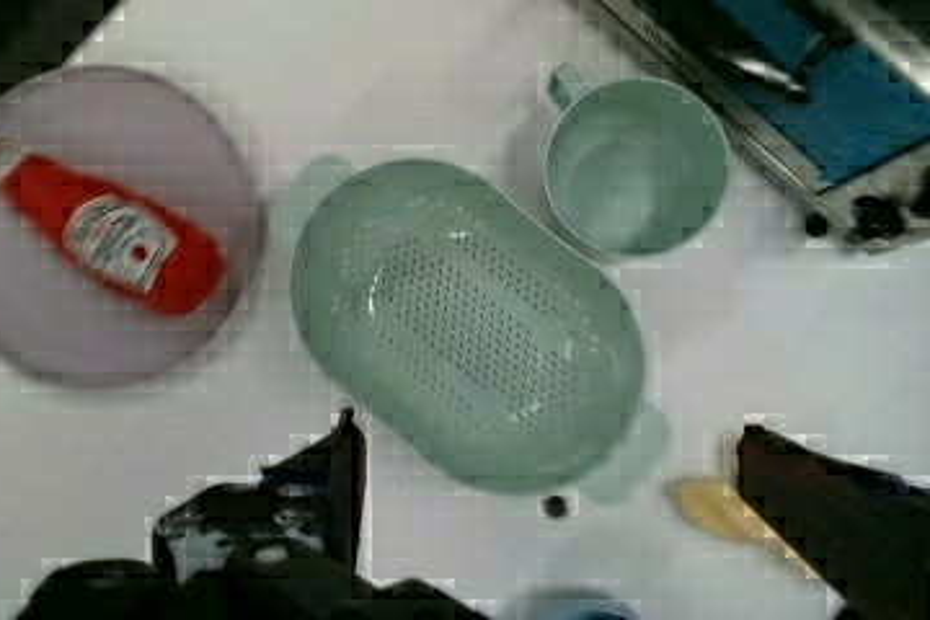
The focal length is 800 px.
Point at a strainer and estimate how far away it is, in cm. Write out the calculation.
Position in the image: (468, 326)
Edges: (390, 423), (543, 228)
Span in the image = sqrt((543 - 390)^2 + (423 - 228)^2) = 248 px
Actual span: about 17.0 cm
Depth = focal length * actual span / span in the image = 800 * 17.0 / 248 = 54.8 cm
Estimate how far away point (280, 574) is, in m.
0.097
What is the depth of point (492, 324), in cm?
55.7
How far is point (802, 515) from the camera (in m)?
0.149
